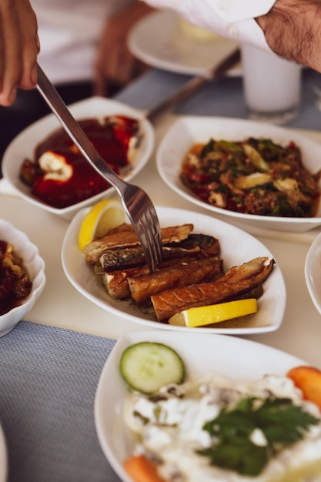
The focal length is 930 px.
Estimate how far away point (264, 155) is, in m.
0.83
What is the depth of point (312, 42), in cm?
75.8
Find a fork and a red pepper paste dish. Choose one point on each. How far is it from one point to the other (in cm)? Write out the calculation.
Fork: at (123, 189), depth ≈ 70.8 cm
Red pepper paste dish: at (71, 165), depth ≈ 82.7 cm
Offset across the image ≈ 5.8 cm
Depth offset = 82.7 - 70.8 = 11.9 cm
Total distance = √(offset across the image² + depth offset²) = √(5.8² + 11.9²) = 13.2 cm
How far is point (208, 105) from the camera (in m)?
1.02
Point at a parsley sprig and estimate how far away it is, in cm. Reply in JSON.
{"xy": [241, 430], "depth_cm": 53.6}
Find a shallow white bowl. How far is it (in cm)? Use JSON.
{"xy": [231, 258], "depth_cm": 71.4}
